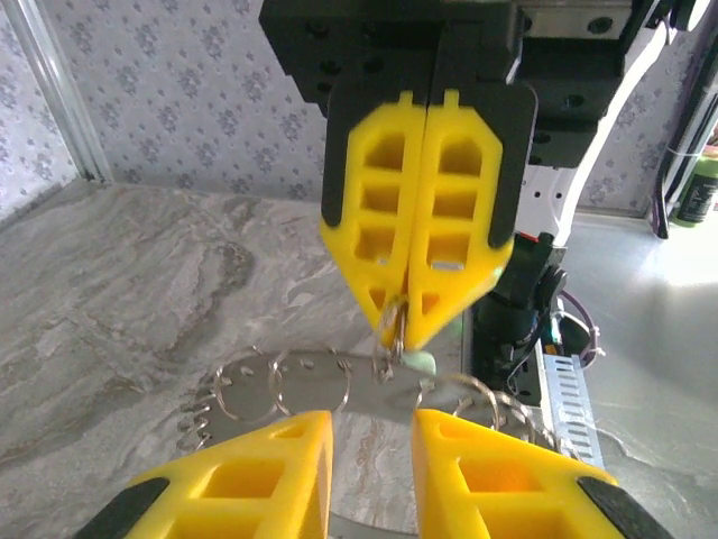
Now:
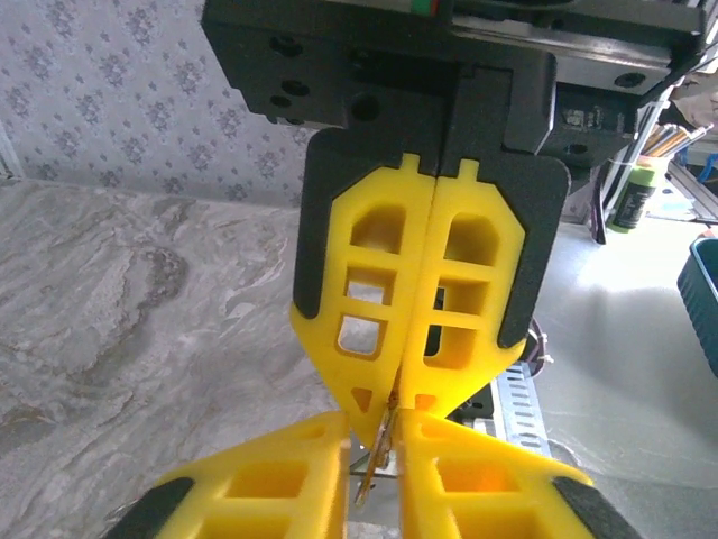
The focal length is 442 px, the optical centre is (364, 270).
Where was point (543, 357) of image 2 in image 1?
[594, 350]
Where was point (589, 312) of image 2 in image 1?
[647, 307]
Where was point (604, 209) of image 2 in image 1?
[666, 202]
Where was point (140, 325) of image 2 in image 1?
[213, 311]
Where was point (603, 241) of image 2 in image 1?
[665, 236]
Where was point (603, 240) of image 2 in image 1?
[665, 235]
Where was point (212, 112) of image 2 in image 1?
[276, 117]
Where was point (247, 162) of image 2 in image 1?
[307, 162]
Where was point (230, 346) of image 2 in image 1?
[292, 331]
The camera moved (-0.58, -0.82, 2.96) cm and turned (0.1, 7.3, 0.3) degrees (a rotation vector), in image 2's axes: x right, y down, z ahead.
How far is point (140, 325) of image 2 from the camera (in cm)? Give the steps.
In image 1: (213, 311)
Lens distortion: small
Corrected for the turn = (213, 311) rotated by (-0.1, -7.3, -0.3) degrees = (147, 315)
Shift in y = 315 - 325 = -10 px
Pixels from centre = 315 - 270 = 45 px
Depth = (focal length * move down - pixels from centre * move ahead) / shift = (442 * (-0.82) - 45 * 2.96) / (-10) = (-362.44 - 133.2) / (-10) = -495.64 / (-10) = 49.6 cm
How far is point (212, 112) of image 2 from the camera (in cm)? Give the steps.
In image 1: (276, 117)
Lens distortion: small
Corrected for the turn = (276, 117) rotated by (-0.1, -7.3, -0.3) degrees = (215, 113)
Shift in x = 215 - 212 = 3 px, too small to triangulate
Estimated depth ≈ 69.5 cm
